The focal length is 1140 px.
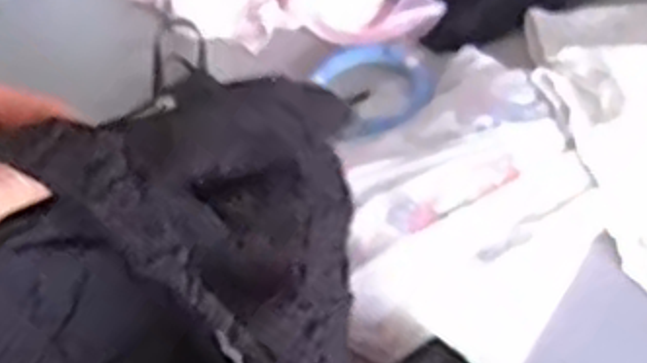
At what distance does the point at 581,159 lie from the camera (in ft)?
3.602

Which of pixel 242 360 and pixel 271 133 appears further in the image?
pixel 271 133

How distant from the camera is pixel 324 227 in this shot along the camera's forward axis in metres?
0.549

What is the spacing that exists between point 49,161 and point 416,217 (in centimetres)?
70.0

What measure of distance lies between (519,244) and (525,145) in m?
0.100

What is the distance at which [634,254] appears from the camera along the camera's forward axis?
1.079 m

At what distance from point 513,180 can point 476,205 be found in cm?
4.7

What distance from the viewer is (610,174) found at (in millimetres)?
1099

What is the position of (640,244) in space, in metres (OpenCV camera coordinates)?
(0.294, 0.058, 1.081)

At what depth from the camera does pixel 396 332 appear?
997 millimetres

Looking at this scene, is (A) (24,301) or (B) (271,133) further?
(B) (271,133)

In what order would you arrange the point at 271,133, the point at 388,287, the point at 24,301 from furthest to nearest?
the point at 388,287 > the point at 271,133 > the point at 24,301

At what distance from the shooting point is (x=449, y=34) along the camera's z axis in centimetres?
126.2

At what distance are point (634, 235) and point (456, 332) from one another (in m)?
0.207

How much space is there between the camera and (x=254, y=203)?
1.570 ft

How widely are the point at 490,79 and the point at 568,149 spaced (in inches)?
4.53

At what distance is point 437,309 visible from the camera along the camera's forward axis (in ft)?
3.323

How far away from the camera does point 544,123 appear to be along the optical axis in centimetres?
110.5

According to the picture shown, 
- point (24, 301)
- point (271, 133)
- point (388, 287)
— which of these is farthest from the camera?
point (388, 287)

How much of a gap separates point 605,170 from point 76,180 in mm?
802

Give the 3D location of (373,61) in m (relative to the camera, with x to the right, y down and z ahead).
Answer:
(0.053, -0.129, 1.222)

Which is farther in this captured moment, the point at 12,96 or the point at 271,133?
the point at 271,133

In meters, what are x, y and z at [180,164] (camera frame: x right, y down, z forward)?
(-0.055, -0.006, 0.439)
